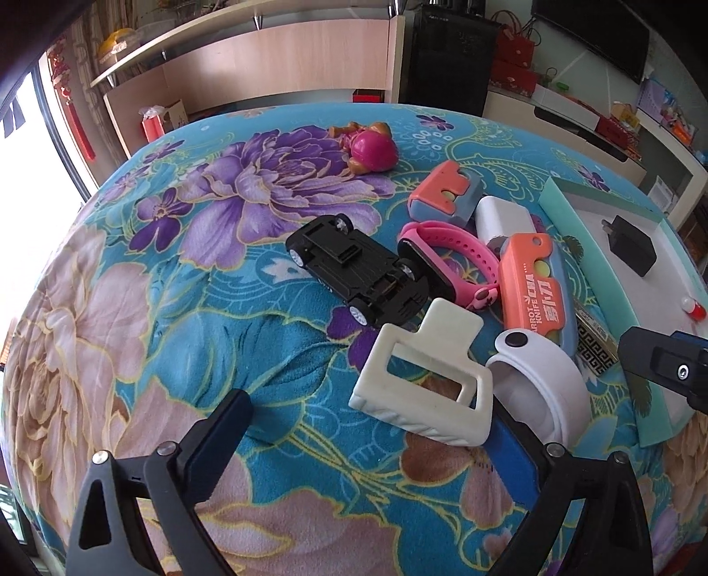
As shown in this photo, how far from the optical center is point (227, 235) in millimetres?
167

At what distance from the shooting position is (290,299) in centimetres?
13.9

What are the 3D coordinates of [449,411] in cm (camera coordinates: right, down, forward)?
(3.0, 3.3, 8.4)

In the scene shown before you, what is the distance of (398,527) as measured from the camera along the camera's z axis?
0.281 ft

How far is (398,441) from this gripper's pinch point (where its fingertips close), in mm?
36

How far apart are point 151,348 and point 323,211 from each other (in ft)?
0.467

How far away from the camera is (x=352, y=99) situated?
1133mm

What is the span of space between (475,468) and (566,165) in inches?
15.04

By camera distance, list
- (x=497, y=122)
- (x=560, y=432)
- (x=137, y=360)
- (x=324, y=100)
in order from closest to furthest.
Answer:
1. (x=560, y=432)
2. (x=137, y=360)
3. (x=497, y=122)
4. (x=324, y=100)

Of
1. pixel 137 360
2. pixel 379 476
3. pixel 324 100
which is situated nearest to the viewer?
pixel 379 476

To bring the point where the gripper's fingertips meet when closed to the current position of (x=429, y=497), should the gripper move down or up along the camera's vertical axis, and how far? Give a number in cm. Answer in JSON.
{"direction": "down", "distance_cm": 4.3}

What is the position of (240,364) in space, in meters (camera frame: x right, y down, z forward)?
(-0.057, 0.025, 0.121)

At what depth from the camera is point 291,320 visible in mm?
134

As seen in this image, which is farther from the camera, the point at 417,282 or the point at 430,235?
the point at 430,235

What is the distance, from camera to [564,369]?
7.7 cm

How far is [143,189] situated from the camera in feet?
0.675

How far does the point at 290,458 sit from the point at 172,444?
0.050 meters

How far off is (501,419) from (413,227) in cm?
11.0

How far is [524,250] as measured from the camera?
11.9cm

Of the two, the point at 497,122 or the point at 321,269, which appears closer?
the point at 321,269

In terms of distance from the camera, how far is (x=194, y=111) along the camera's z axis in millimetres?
1005

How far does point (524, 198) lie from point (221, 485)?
306 millimetres

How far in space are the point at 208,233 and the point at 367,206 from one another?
11.6cm

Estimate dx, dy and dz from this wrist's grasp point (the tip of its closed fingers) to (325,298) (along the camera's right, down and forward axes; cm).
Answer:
(-1.7, -4.2, 1.0)

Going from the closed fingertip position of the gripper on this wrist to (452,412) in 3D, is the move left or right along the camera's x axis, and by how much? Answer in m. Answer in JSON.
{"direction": "right", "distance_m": 0.032}

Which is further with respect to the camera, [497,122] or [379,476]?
[497,122]

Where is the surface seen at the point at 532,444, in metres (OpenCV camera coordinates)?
(0.057, 0.043, 0.068)
